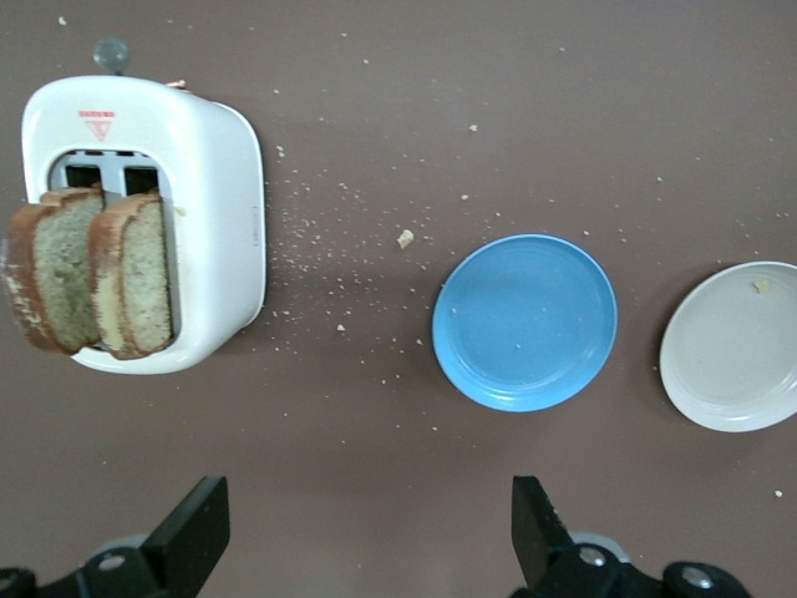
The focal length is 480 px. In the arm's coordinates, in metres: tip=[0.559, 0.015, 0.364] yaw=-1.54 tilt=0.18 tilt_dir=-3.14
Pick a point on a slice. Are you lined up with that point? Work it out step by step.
Slice: at (126, 236)
Going straight down, the gripper lands at: (394, 269)
Offset right in the image ≈ -0.159 m
Offset up in the image ≈ 0.069 m
Image right, in the arm's axes = (cos(yaw), sin(yaw)) = (cos(-1.54), sin(-1.54)) = (0.031, -1.000)
Image up, in the arm's axes = (-sin(yaw), cos(yaw)) = (1.000, 0.031)
Move = offset right × image right + offset up × image up = -0.159 × (0.031, -1.000) + 0.069 × (1.000, 0.031) = (0.064, 0.161) m
Target = tip + move = (0.559, 0.015) + (0.064, 0.161) = (0.623, 0.176) m
Length of the move = √(0.064² + 0.161²) = 0.173 m
Lined up (within 0.02 m)? 0.173 ≥ 0.02, so no
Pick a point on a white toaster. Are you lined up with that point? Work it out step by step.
White toaster: at (137, 136)
Going straight down, the gripper lands at: (394, 269)
Offset right in the image ≈ -0.171 m
Offset up in the image ≈ 0.131 m
Image right, in the arm's axes = (cos(yaw), sin(yaw)) = (cos(-1.54), sin(-1.54)) = (0.031, -1.000)
Image up, in the arm's axes = (-sin(yaw), cos(yaw)) = (1.000, 0.031)
Move = offset right × image right + offset up × image up = -0.171 × (0.031, -1.000) + 0.131 × (1.000, 0.031) = (0.126, 0.175) m
Target = tip + move = (0.559, 0.015) + (0.126, 0.175) = (0.685, 0.190) m
Length of the move = √(0.126² + 0.175²) = 0.216 m
Lined up (within 0.02 m)? 0.216 ≥ 0.02, so no
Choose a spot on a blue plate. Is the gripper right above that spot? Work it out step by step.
Blue plate: at (524, 324)
Going straight down, the gripper lands at: (394, 269)
Offset right in the image ≈ 0.142 m
Offset up in the image ≈ -0.063 m
Image right, in the arm's axes = (cos(yaw), sin(yaw)) = (cos(-1.54), sin(-1.54)) = (0.031, -1.000)
Image up, in the arm's axes = (-sin(yaw), cos(yaw)) = (1.000, 0.031)
Move = offset right × image right + offset up × image up = 0.142 × (0.031, -1.000) + (-0.063) × (1.000, 0.031) = (-0.059, -0.144) m
Target = tip + move = (0.559, 0.015) + (-0.059, -0.144) = (0.500, -0.129) m
Length of the move = √((-0.059)² + (-0.144)²) = 0.156 m
Lined up (within 0.02 m)? 0.156 ≥ 0.02, so no
